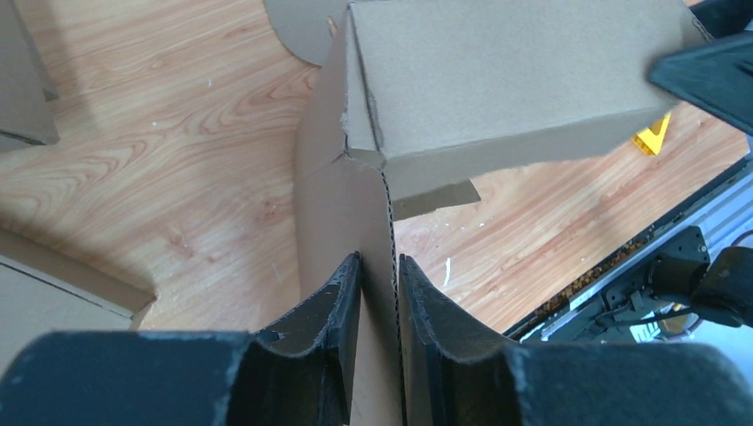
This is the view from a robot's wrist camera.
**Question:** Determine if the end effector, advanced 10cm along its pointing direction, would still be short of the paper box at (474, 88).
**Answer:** Nope.

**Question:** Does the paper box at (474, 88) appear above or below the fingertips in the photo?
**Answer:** Above.

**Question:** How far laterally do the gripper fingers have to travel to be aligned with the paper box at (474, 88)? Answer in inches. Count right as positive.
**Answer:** 1.6

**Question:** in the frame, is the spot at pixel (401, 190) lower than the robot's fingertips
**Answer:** Nope.

